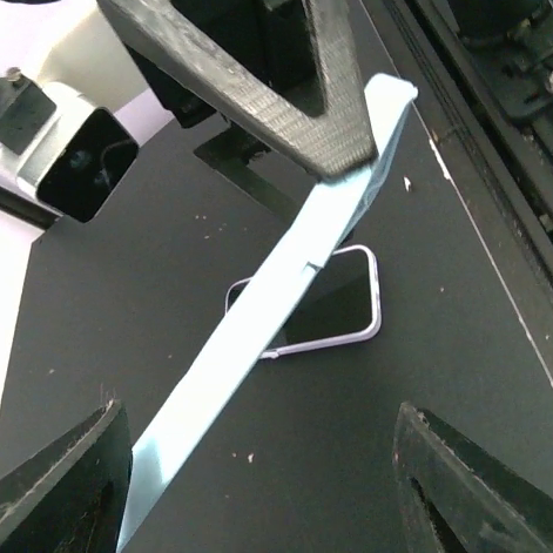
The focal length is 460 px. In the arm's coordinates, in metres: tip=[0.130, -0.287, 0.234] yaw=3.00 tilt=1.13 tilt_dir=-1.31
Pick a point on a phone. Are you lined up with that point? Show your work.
Phone: pixel (337, 312)
Spot straight below the gripper: (531, 505)
Error right in the picture ≈ -0.099 m
Error up in the picture ≈ 0.138 m
Picture right, in the arm's axes = (cos(yaw), sin(yaw)) = (cos(3.00), sin(3.00)) = (-0.990, 0.141)
Picture up, in the arm's axes = (-sin(yaw), cos(yaw)) = (-0.141, -0.990)
Move = error right × picture right + error up × picture up = -0.099 × (-0.990, 0.141) + 0.138 × (-0.141, -0.990) = (0.079, -0.151) m
Goal = tip + move = (0.130, -0.287) + (0.079, -0.151) = (0.209, -0.438) m
Distance to move = √(0.079² + (-0.151)²) = 0.170 m
Lined up (within 0.02 m)? 0.170 ≥ 0.02, so no
